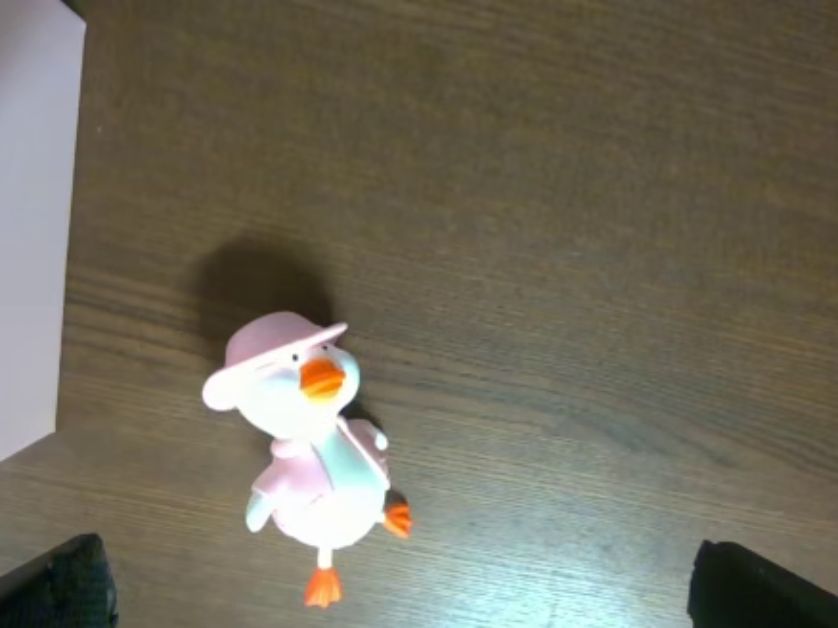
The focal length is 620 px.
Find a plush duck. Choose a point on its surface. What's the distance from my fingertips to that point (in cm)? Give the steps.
Where the fingertips would meet: pixel (408, 570), depth ~ 9.5 cm
Plush duck: pixel (286, 380), depth ~ 24.8 cm
Ahead = object depth - fingertip depth = 24.8 - 9.5 = 15.3 cm
Right of the fingertips ~ -4.9 cm
Down from the fingertips ~ -2.0 cm
Distance = sqrt(ahead**2 + right**2 + down**2) = sqrt(15.3**2 + (-4.9)**2 + (-2.0)**2) = 16.2 cm
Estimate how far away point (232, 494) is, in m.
0.30
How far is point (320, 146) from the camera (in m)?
0.29
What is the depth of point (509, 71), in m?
0.29
